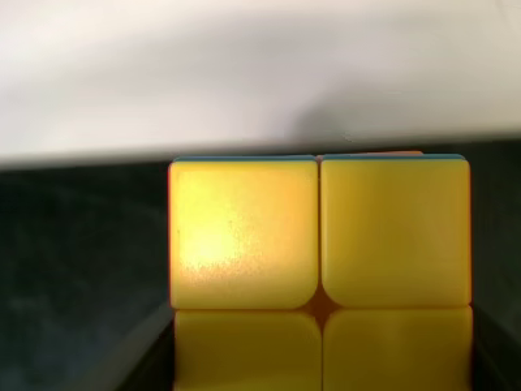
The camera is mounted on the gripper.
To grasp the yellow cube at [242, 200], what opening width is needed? Roughly 2.4 cm.
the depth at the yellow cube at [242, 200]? Roughly 7.0 cm.
